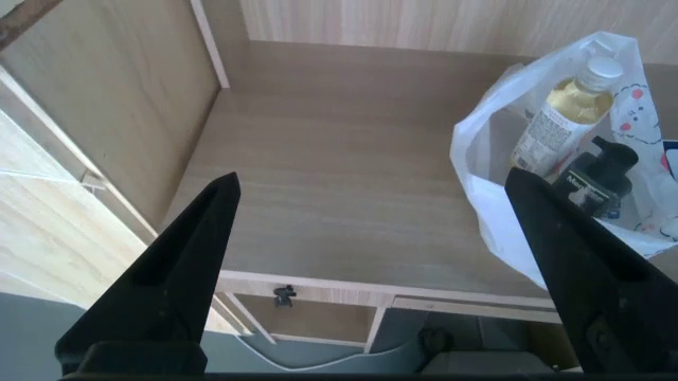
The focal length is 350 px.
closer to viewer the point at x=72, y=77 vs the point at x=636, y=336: the point at x=636, y=336
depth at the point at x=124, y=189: 42cm
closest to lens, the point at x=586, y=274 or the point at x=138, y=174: the point at x=586, y=274
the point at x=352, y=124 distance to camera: 56cm
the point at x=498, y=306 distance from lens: 49cm
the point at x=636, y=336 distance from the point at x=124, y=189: 47cm
